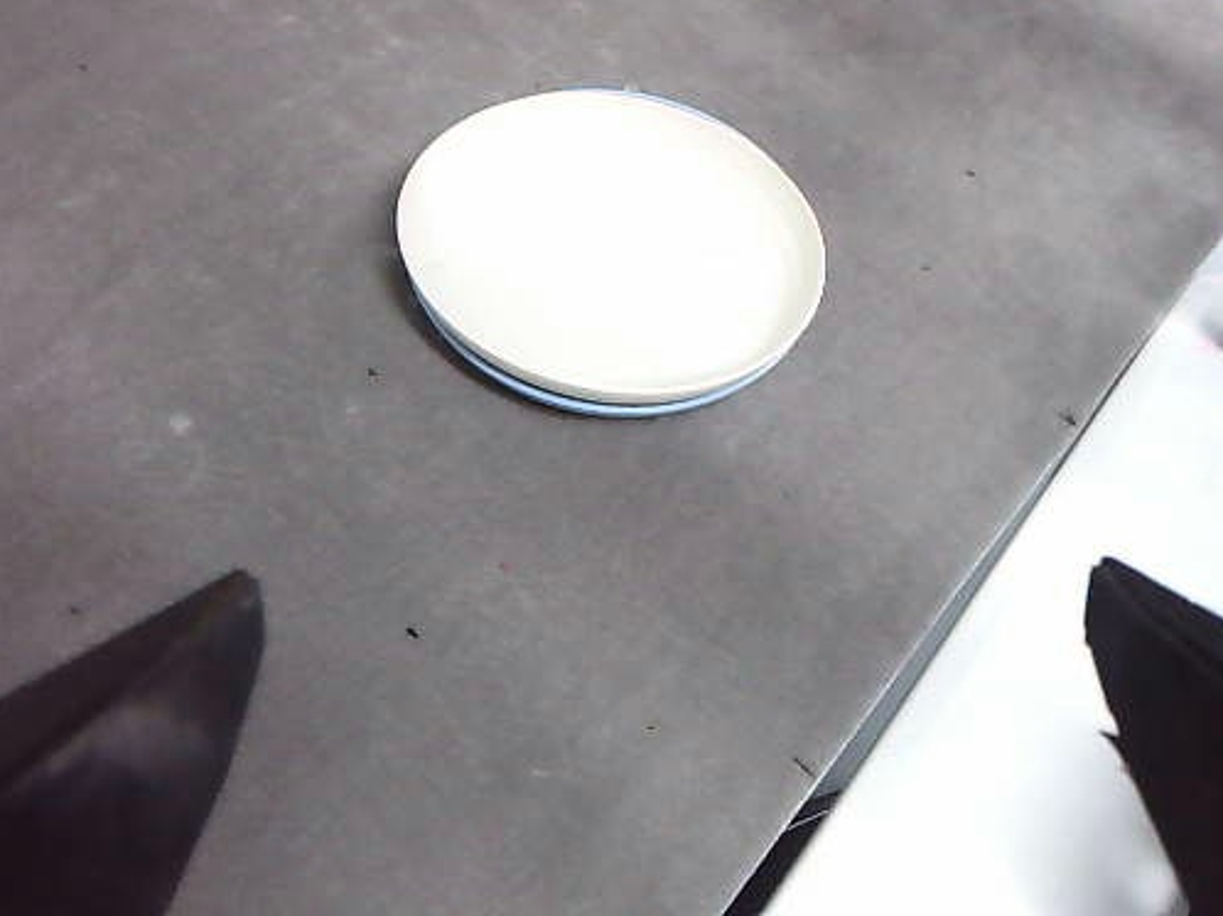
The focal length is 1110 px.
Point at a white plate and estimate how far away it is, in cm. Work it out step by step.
Position in the image: (602, 239)
Edges: (401, 248), (821, 248)
Size in the image = 821 - 401 = 420 px
Physical size ~ 20.2 cm
Distance from the camera = focal length * physical size / size in the image = 1110 * 20.2 / 420 = 53.4 cm
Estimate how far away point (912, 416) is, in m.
0.53
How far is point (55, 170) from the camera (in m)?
0.54
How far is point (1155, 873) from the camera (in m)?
0.43
